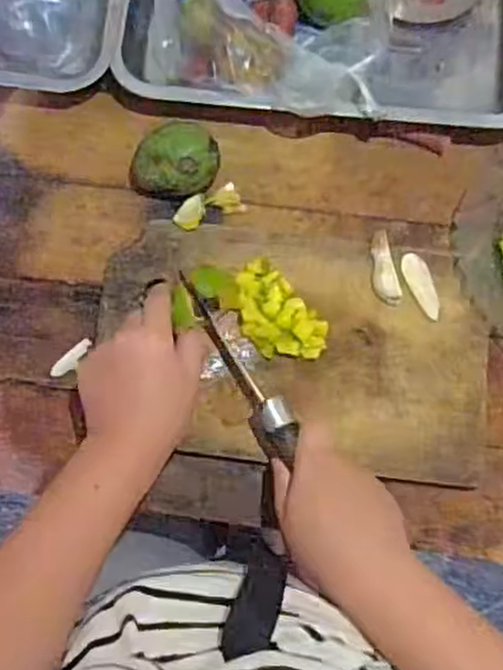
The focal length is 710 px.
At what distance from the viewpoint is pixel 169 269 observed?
559 mm

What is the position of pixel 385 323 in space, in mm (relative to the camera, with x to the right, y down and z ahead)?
(101, -10, 564)

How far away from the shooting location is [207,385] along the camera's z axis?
538 mm

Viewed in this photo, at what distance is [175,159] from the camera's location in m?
0.54

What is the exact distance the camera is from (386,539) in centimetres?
42.9

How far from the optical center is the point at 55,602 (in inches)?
15.14

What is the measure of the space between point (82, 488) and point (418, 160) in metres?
0.38

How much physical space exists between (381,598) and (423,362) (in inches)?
8.03

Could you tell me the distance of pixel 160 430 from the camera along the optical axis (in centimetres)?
46.9

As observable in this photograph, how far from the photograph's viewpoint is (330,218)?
595 mm

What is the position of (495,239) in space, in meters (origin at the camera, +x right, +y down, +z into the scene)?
(0.192, -0.078, 0.589)

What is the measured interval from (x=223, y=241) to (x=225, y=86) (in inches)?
4.66

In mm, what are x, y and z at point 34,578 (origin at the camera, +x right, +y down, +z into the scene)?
(-119, 132, 379)

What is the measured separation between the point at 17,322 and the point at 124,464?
189 mm

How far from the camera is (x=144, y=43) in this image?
0.59m

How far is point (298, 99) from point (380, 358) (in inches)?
8.23

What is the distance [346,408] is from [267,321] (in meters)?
0.09

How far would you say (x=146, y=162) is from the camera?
549 millimetres
